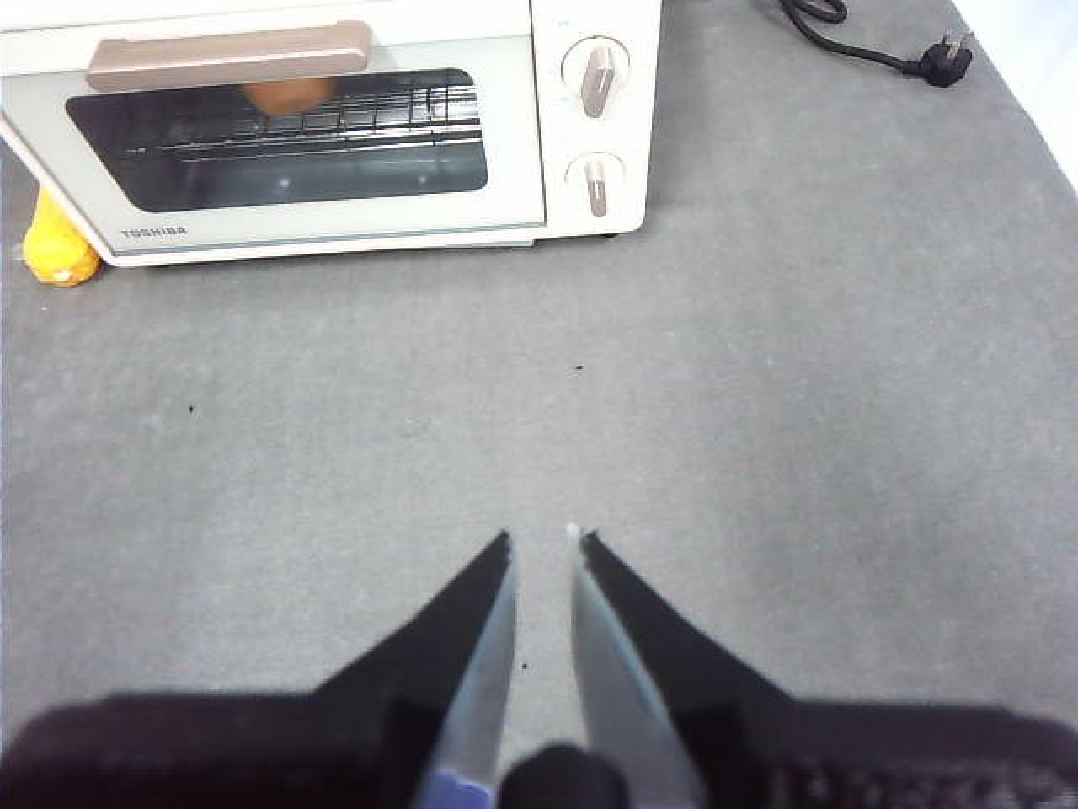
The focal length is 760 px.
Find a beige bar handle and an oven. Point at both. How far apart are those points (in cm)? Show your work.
Beige bar handle: pixel (229, 56), depth: about 36.3 cm
Oven: pixel (322, 118), depth: about 42.8 cm
Difference in the image plane: about 2.5 cm
Depth difference = 42.8 - 36.3 = 6.5 cm
Straight-line distance = sqrt(difference in the image plane^2 + depth difference^2) = sqrt(2.5^2 + 6.5^2) = 7.0 cm
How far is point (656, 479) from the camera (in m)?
0.45
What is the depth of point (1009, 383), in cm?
47.8
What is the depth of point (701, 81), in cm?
63.3
